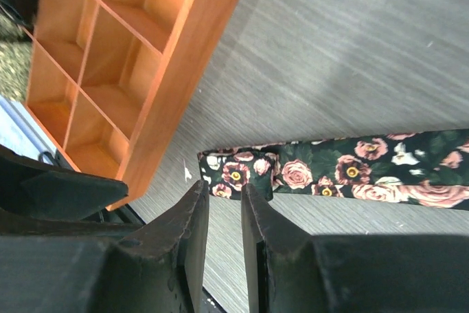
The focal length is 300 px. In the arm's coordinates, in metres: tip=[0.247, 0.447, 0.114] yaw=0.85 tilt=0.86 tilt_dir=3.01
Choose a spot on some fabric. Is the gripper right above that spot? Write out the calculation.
Fabric: at (454, 168)
Spot straight below the gripper: (288, 157)
Gap right in the image ≈ 0.099 m
Gap up in the image ≈ 0.006 m (as if seen from straight overhead; perspective puts the point's pixel below the landing spot)
Image right, in the arm's axes = (cos(yaw), sin(yaw)) = (cos(0.85), sin(0.85)) = (0.660, 0.751)
Image up, in the arm's axes = (-sin(yaw), cos(yaw)) = (-0.751, 0.660)
Move = gap right * image right + gap up * image up = 0.099 * (0.660, 0.751) + 0.006 * (-0.751, 0.660) = (0.061, 0.078) m
Goal = tip + move = (0.247, 0.447) + (0.061, 0.078) = (0.308, 0.525) m
Distance to move = sqrt(0.061^2 + 0.078^2) = 0.099 m
Lined up (within 0.02 m)? 0.099 >= 0.02, so no
